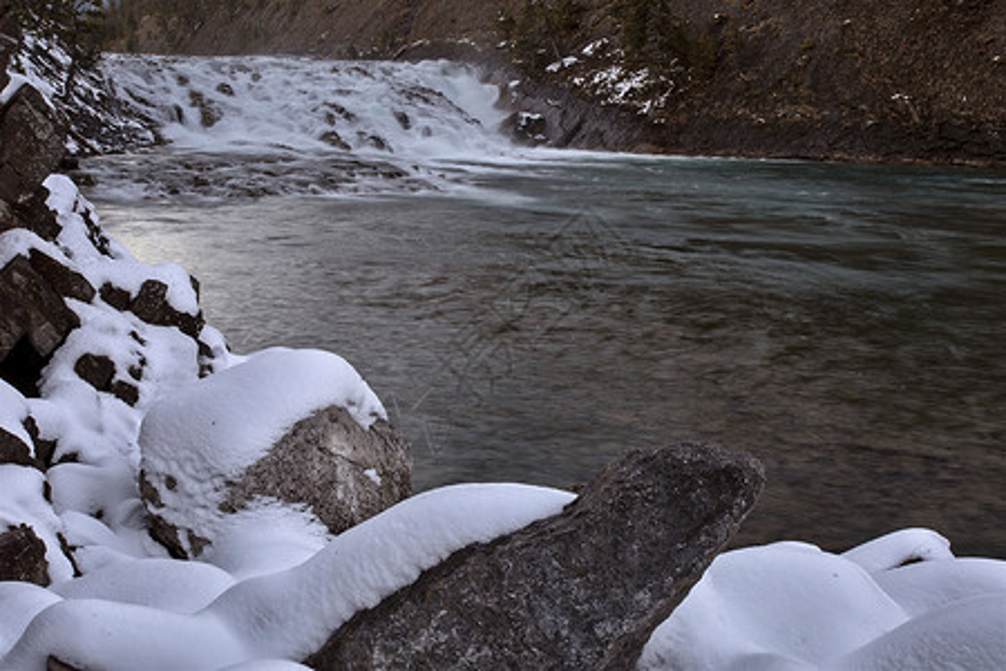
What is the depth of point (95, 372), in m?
4.297
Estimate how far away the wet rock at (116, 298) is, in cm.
483.2
